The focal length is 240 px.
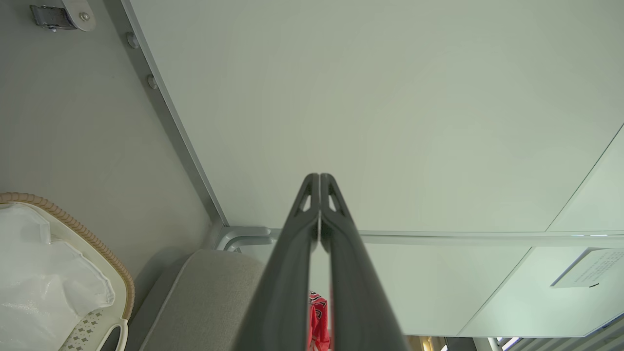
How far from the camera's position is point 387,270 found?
956 millimetres

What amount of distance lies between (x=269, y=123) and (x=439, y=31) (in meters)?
0.419

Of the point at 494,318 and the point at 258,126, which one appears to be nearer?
the point at 258,126

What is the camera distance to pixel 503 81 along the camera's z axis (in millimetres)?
484

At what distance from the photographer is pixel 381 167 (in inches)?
25.99

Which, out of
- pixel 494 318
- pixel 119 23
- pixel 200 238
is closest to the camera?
pixel 119 23

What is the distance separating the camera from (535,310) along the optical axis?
99.7 centimetres

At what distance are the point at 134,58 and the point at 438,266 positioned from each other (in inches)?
46.34

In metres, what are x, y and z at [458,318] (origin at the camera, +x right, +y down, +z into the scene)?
(0.716, 0.740, 1.122)

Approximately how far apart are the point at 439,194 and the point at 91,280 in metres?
0.811

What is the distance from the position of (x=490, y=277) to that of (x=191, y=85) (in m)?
1.217

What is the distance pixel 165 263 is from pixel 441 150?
0.815 metres

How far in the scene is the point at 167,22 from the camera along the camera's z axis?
0.490 metres

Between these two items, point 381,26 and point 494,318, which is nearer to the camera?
point 381,26

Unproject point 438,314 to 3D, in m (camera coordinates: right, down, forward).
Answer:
(0.607, 0.711, 1.118)

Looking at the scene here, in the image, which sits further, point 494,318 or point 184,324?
point 494,318

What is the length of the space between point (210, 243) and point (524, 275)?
3.916 ft

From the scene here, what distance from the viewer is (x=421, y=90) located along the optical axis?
52.0 centimetres

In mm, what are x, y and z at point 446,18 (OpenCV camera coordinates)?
(251, -279, 433)

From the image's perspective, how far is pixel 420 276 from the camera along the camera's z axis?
946mm

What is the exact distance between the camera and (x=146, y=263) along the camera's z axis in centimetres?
59.2

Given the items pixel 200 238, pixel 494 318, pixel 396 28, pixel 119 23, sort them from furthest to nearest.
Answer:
1. pixel 494 318
2. pixel 200 238
3. pixel 119 23
4. pixel 396 28

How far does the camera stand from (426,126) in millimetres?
569
